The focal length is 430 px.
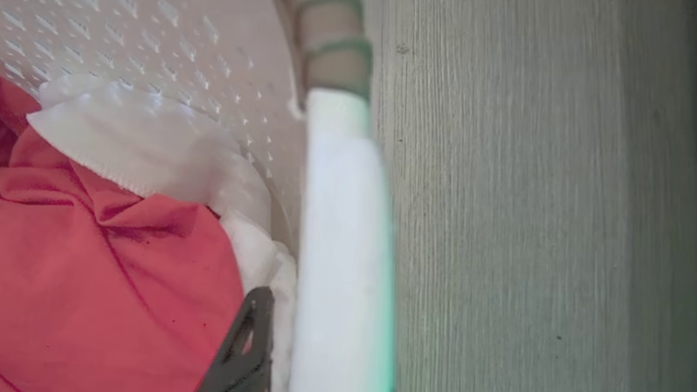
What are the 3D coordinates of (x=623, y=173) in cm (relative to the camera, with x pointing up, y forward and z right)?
(1.1, 22.8, 13.3)

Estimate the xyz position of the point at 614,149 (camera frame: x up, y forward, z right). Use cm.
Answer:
(2.2, 22.9, 12.9)

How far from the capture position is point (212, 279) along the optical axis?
0.147 metres

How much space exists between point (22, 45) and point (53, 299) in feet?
0.295

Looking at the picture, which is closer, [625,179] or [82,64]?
[82,64]

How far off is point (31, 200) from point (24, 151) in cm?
2.1

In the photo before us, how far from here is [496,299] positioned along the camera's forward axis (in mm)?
215

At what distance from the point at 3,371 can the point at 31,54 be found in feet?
0.368

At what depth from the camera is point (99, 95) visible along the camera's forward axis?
0.483 feet

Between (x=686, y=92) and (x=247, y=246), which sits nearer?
(x=247, y=246)

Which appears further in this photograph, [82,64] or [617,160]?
[617,160]

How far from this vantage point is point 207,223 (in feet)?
0.506

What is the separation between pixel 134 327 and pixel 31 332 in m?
0.035

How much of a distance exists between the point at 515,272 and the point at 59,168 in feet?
0.679

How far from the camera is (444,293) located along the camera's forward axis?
0.214 m

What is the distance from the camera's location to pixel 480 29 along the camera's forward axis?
227 mm

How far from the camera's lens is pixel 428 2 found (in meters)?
0.227

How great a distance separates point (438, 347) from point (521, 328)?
40mm

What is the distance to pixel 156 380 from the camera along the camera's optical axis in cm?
13.5

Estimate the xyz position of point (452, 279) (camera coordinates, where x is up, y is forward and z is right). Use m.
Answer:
(-0.041, 0.215, 0.050)

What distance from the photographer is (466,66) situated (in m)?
0.224
